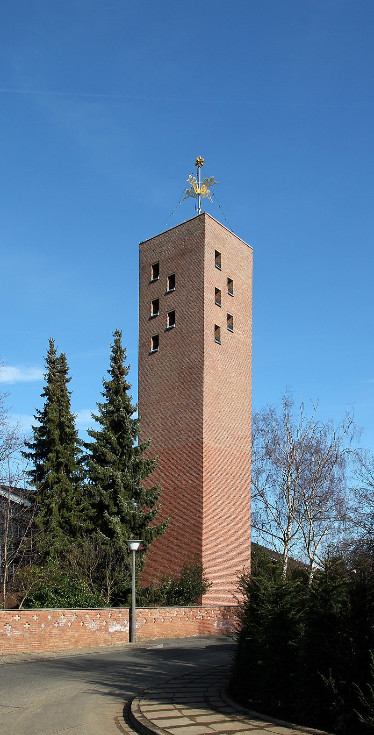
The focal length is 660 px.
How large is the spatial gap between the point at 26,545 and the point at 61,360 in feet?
25.8

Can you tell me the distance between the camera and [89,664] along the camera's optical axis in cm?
1571

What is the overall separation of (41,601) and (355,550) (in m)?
10.3

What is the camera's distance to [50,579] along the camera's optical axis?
73.7ft

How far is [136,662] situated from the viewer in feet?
52.5

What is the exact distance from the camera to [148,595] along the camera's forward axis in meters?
25.4

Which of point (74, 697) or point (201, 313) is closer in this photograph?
point (74, 697)

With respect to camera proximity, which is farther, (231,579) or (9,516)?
(231,579)

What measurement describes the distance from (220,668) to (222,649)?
615cm

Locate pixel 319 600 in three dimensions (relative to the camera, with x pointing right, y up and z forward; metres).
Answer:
(1.72, -3.03, 8.61)

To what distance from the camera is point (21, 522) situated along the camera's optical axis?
83.9 feet

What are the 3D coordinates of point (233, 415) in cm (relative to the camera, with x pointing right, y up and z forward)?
(221, -229, 3150)

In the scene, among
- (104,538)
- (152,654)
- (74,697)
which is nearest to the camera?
(74,697)

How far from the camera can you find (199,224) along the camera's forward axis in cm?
3209

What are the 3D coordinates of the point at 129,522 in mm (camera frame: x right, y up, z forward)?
(-2249, -6047, 25812)

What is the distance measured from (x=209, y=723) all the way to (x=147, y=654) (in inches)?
419

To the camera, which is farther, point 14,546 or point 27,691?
point 14,546

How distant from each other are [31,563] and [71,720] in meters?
15.7

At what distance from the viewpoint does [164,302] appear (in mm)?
32906

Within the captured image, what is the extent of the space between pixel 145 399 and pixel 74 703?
74.2 feet

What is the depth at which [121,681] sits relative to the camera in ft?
42.1

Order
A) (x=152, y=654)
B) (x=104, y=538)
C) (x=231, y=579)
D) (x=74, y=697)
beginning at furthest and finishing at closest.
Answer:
(x=231, y=579)
(x=104, y=538)
(x=152, y=654)
(x=74, y=697)

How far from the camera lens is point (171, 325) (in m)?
32.2
